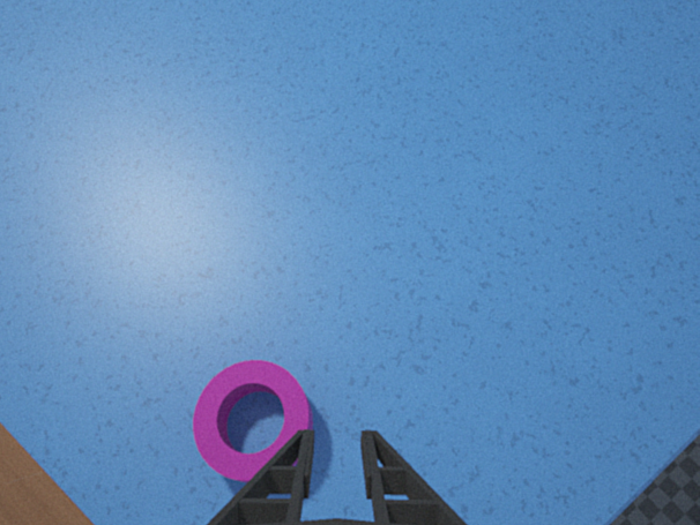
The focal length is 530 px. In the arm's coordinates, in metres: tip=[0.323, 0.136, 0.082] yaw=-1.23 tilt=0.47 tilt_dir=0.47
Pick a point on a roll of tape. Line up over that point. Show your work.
Roll of tape: at (225, 399)
Spot straight below the gripper: (352, 471)
Error right in the picture ≈ -0.060 m
Error up in the picture ≈ 0.031 m
Picture right, in the arm's axes = (cos(yaw), sin(yaw)) = (cos(-1.23), sin(-1.23)) = (0.334, -0.942)
Picture up, in the arm's axes = (-sin(yaw), cos(yaw)) = (0.942, 0.334)
Move = error right · picture right + error up · picture up = -0.060 · (0.334, -0.942) + 0.031 · (0.942, 0.334) = (0.009, 0.067) m
Target = tip + move = (0.323, 0.136) + (0.009, 0.067) = (0.332, 0.203) m
Distance to move = √(0.009² + 0.067²) = 0.068 m
Lined up already (within 0.02 m)? 0.068 ≥ 0.02, so no
